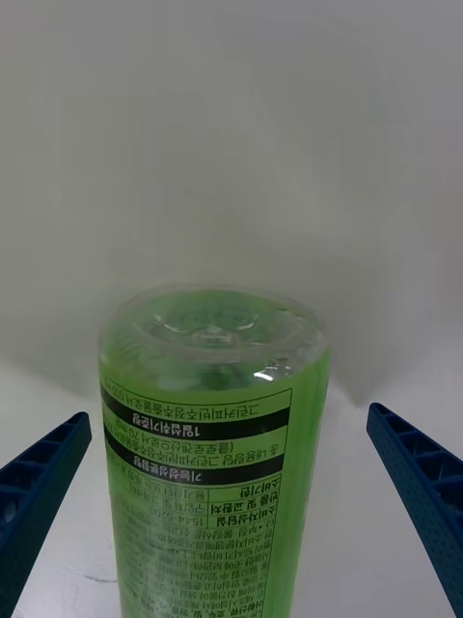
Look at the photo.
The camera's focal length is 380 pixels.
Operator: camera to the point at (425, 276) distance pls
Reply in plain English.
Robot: Roughly 129 millimetres from the viewpoint.
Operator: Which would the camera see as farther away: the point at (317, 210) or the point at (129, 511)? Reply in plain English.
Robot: The point at (317, 210) lies farther out.
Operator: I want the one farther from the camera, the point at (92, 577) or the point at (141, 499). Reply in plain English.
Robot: The more distant is the point at (92, 577).
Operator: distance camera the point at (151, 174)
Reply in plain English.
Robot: I'd say 124 millimetres.
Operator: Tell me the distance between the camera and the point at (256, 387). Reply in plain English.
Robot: Somewhere near 77 millimetres.
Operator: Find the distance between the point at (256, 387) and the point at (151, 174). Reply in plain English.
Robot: Approximately 82 millimetres.
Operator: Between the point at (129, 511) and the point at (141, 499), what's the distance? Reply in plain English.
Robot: Just about 8 millimetres.
